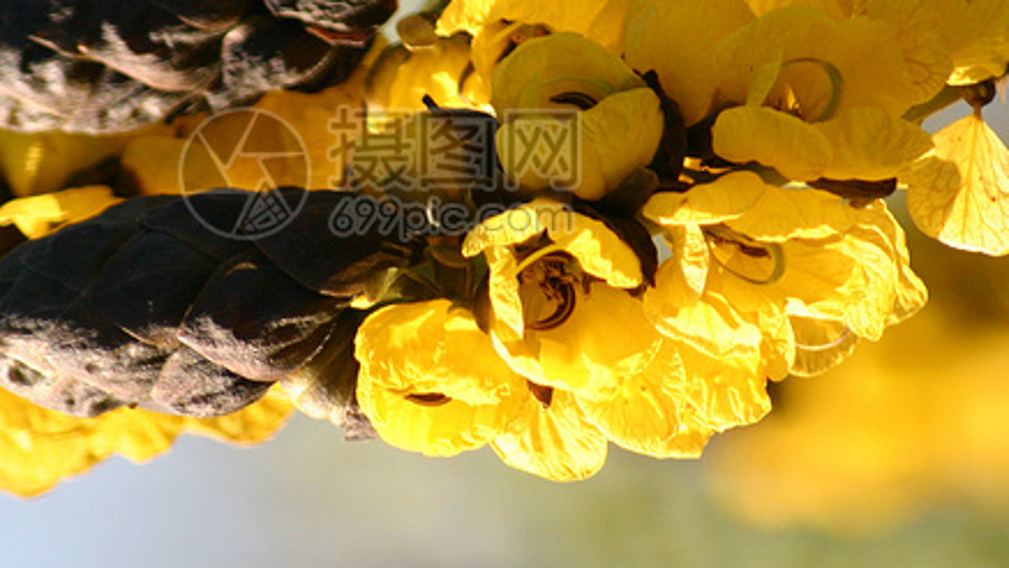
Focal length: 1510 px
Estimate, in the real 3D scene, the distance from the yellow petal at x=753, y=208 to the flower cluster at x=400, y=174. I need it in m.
around 0.038 metres
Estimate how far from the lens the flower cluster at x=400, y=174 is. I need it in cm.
around 16.0 centimetres
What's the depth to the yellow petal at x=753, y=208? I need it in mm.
around 143 millimetres
